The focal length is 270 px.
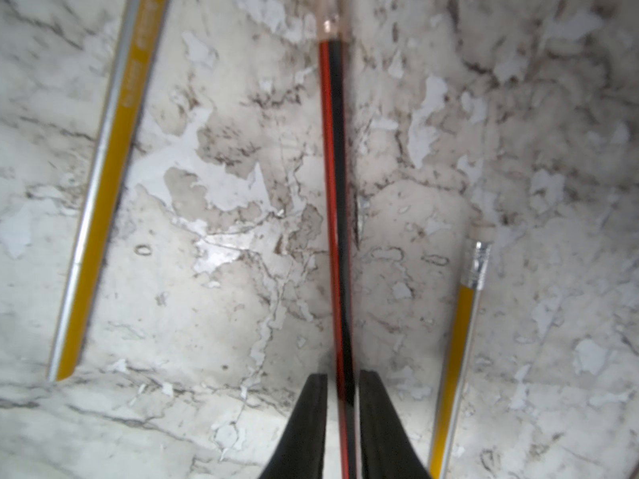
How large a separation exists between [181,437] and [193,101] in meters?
0.116

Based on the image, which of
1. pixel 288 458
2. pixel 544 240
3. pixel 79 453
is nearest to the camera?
pixel 288 458

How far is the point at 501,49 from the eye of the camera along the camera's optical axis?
0.232ft

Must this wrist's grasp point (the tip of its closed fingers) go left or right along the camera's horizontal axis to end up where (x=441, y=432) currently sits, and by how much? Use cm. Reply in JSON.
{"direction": "right", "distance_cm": 4.1}

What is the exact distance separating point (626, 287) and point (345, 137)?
0.357 feet

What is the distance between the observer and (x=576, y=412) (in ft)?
0.333

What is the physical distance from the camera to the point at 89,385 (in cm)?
10.5

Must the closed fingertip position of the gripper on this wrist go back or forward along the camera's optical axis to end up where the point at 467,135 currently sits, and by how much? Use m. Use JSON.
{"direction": "back", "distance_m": 0.018}

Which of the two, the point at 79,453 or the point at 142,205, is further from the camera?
the point at 79,453

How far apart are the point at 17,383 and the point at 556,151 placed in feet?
0.651

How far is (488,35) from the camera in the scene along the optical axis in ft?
0.229

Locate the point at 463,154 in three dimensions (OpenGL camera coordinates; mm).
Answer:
(44, 24, -78)

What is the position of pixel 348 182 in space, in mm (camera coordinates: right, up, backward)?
(9, 16, -82)

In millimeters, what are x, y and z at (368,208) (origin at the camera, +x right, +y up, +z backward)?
(16, 9, -84)

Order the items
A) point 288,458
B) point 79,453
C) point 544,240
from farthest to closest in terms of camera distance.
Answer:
1. point 79,453
2. point 544,240
3. point 288,458

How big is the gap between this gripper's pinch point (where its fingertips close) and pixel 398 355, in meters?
0.025

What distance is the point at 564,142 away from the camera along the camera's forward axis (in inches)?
2.98

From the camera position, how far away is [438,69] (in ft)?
0.238

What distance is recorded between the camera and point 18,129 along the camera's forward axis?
82mm

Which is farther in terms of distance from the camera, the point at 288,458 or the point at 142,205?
the point at 142,205

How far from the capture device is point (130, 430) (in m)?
0.110

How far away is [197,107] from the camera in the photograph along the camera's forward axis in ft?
0.256

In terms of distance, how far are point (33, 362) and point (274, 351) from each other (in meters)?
0.086

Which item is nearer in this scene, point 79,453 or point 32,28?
point 32,28

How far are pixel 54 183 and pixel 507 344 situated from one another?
15.7 cm

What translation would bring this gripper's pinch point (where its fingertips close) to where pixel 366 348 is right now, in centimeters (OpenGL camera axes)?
(1.0, 1.3, -0.2)

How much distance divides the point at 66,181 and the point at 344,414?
115 millimetres
